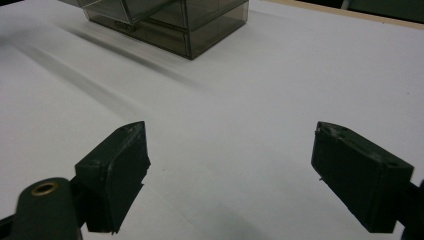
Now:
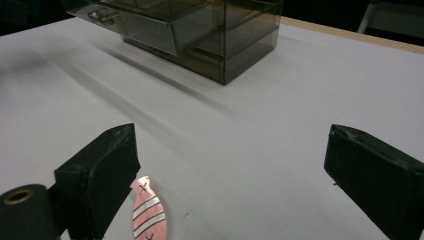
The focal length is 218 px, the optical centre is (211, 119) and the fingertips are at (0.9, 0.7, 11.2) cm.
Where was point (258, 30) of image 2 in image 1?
[225, 2]
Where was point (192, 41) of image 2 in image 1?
[148, 10]
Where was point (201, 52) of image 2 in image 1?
[165, 25]
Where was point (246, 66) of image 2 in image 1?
[215, 40]
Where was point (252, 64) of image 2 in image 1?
[222, 38]
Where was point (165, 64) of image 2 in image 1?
[132, 42]
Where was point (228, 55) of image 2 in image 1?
[192, 27]
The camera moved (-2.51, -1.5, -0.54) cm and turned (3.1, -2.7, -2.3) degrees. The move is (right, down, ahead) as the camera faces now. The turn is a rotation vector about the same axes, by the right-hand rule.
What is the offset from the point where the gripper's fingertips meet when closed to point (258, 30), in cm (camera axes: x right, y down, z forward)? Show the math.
Match in image 1: (225, 2)
Lens distortion: small
Corrected for the turn = (225, 2) rotated by (-3.1, 2.7, 2.3) degrees = (239, 17)
Disparity in x = 239 - 258 = -19 px
Pixels from centre = 239 - 211 = 28 px
Depth = (focal length · move right - pixels from centre · move ahead) / disparity = (218 · (-2.51) - 28 · (-0.54)) / (-19) = (-547.18 - (-15.12)) / (-19) = -532.06 / (-19) = 28.0 cm
Right of the camera = (x - centre x) · depth / focal length = (258 - 211) · 28.0 / 218 = 6.0 cm
Down from the camera = (y - centre y) · depth / focal length = (30 - 119) · 28.0 / 218 = -11.4 cm
From the fingertips = (right, down, depth) - fingertips = (6.0, -11.4, 28.0) - (0.9, 0.7, 11.2) = (5.1, -12.1, 16.8) cm
Between the fingers? no
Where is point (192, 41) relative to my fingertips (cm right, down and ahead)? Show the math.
Match in image 1: (148, 10)
Lens distortion: small
Corrected for the turn = (148, 10) rotated by (-3.1, 2.7, 2.3) degrees = (164, 23)
Disparity in x = 164 - 192 = -28 px
Pixels from centre = 164 - 211 = -47 px
Depth = (focal length · move right - pixels from centre · move ahead) / disparity = (218 · (-2.51) - (-47) · (-0.54)) / (-28) = (-547.18 - 25.38) / (-28) = -572.56 / (-28) = 20.4 cm
Right of the camera = (x - centre x) · depth / focal length = (192 - 211) · 20.4 / 218 = -1.8 cm
Down from the camera = (y - centre y) · depth / focal length = (41 - 119) · 20.4 / 218 = -7.3 cm
From the fingertips = (right, down, depth) - fingertips = (-1.8, -7.3, 20.4) - (0.9, 0.7, 11.2) = (-2.7, -8.0, 9.2) cm
Between the fingers? no
